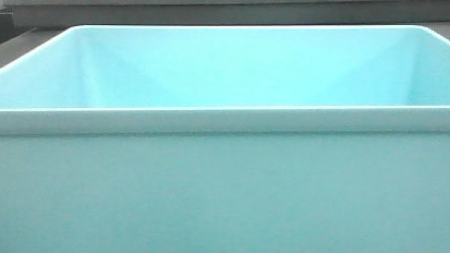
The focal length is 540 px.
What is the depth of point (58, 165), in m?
0.290
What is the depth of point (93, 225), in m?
0.306
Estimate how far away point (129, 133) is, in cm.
27.9
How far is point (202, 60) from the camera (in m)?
0.497
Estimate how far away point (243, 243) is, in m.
0.310
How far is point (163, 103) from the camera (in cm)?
51.0
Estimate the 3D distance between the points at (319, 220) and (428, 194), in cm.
6.1
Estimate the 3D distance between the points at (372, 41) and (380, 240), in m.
0.245
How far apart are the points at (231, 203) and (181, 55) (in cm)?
23.8
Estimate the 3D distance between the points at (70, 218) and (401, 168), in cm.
18.6
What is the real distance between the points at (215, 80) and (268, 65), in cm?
5.2
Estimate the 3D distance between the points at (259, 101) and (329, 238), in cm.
23.1
